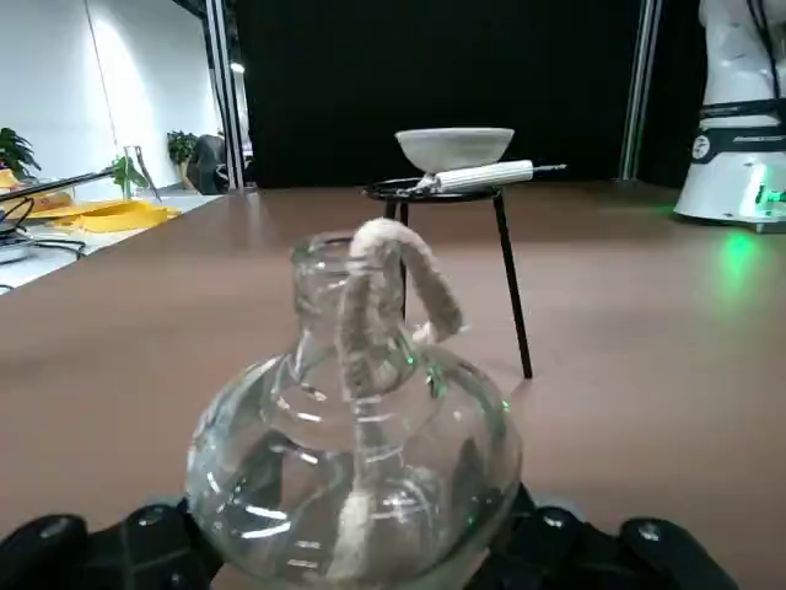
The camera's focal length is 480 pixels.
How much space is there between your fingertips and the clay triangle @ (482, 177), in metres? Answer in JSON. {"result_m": 0.165}
